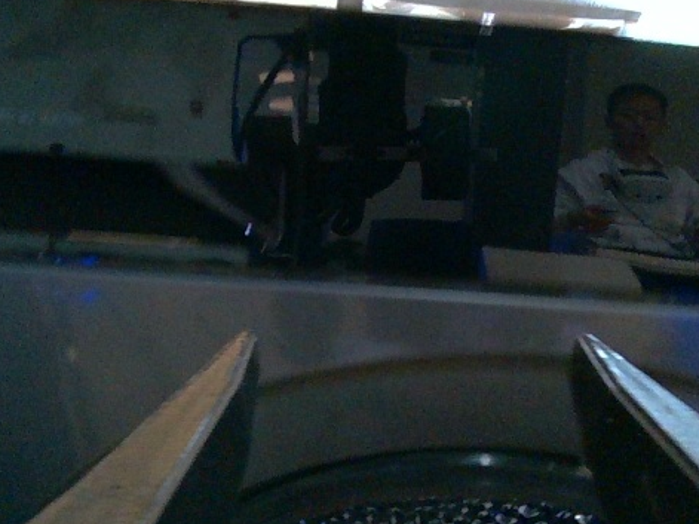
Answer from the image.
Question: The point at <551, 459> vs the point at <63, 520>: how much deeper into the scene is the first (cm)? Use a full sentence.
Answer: The depth of the point at <551, 459> exceeds that of the point at <63, 520> by 2.0 centimeters.

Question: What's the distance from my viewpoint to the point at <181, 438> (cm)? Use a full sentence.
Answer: The point at <181, 438> has a depth from the camera of 7.3 centimeters.

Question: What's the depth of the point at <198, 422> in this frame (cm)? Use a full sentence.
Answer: The point at <198, 422> is at a depth of 7.7 centimeters.

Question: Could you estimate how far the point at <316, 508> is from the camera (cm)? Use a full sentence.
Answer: From the lens, the point at <316, 508> is about 30.3 centimeters away.

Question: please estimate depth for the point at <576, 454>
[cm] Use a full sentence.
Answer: The camera sees the point at <576, 454> at a depth of 7.5 centimeters.

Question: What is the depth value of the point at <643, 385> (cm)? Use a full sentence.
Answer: The estimated depth of the point at <643, 385> from the camera is 8.6 centimeters.

